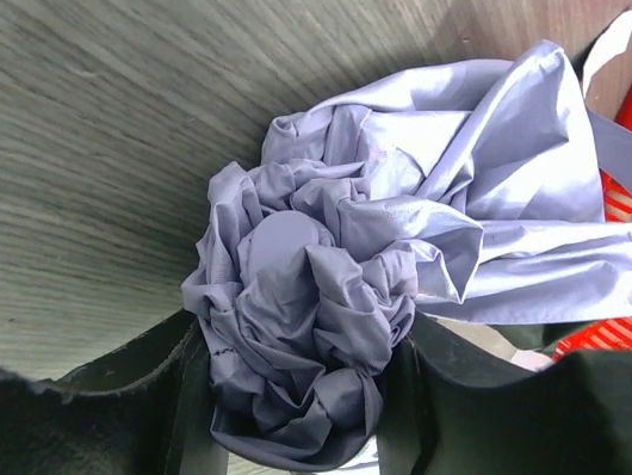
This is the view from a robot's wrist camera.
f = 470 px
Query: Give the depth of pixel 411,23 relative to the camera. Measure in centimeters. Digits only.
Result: 15.0
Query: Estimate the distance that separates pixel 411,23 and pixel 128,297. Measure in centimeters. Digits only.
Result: 12.1
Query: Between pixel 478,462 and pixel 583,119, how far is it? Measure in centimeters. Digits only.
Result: 14.5
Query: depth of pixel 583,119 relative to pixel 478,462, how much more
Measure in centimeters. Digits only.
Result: 10.5
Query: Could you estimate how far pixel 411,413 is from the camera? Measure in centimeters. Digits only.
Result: 8.5
